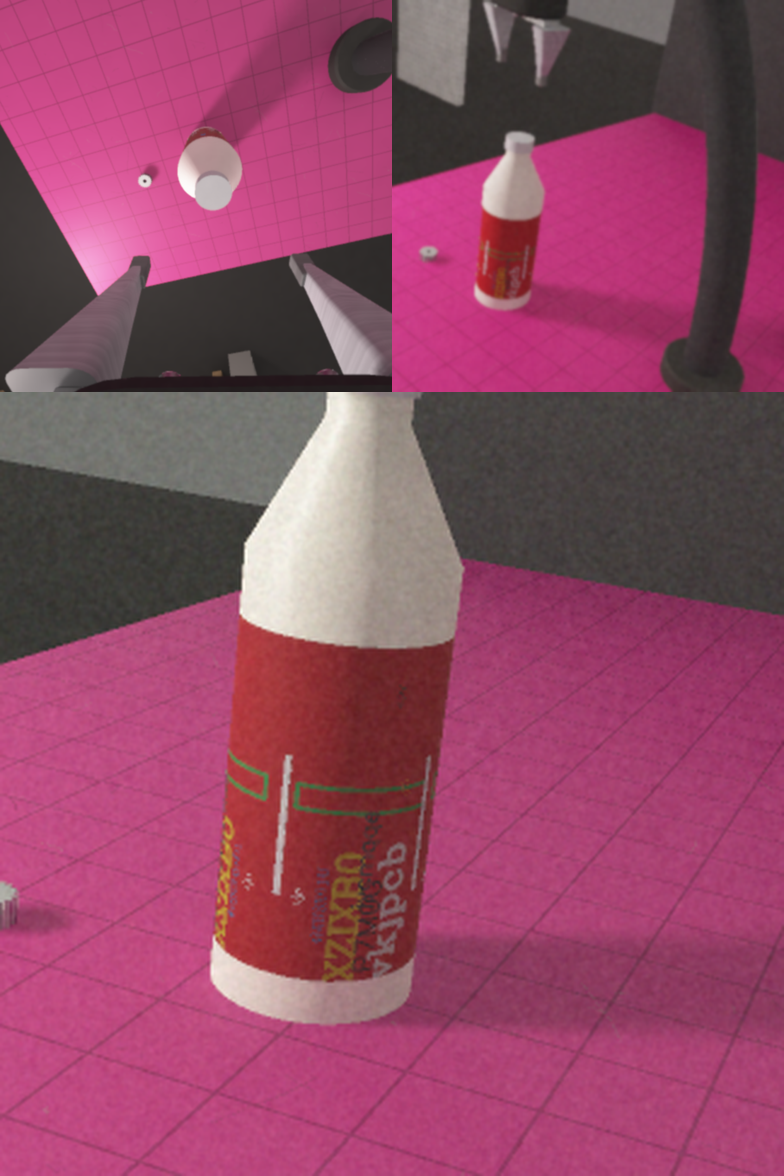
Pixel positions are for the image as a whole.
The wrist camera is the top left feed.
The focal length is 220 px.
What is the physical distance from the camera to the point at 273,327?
1374 millimetres

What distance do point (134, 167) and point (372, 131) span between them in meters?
0.40

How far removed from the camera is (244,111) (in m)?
0.35

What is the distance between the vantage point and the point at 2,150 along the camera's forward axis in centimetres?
99.1

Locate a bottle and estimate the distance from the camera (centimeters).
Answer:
(209, 159), 20.3 centimeters

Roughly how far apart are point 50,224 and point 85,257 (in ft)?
2.75

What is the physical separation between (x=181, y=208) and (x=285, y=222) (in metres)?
0.20

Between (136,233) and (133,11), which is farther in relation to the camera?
(136,233)

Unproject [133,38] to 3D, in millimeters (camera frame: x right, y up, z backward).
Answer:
(-89, 223, -314)

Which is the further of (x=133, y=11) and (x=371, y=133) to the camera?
(x=371, y=133)

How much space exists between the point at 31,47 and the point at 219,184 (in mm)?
357

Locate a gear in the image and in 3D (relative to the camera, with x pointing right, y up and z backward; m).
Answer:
(147, 178), at (-0.083, 0.030, -0.380)

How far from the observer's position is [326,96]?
0.34 metres

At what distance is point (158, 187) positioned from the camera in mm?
396

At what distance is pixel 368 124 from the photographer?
0.35 metres

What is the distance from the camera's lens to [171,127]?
1.176 ft

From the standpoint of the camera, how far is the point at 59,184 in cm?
39.7

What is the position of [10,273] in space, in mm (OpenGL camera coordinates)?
(-1022, -423, -1244)
